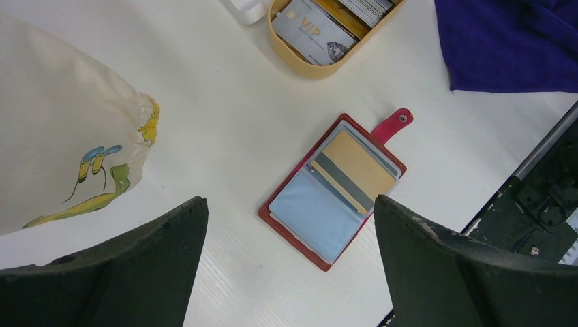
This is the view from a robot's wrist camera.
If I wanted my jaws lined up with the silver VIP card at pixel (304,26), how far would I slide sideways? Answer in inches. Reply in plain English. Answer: Maybe 0.6 in to the right.
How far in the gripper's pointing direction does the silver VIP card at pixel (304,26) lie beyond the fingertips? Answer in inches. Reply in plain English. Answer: Close to 10.0 in.
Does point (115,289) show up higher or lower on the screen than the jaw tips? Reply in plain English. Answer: Point (115,289) is lower in the picture.
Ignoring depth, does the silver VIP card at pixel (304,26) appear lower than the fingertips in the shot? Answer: No.
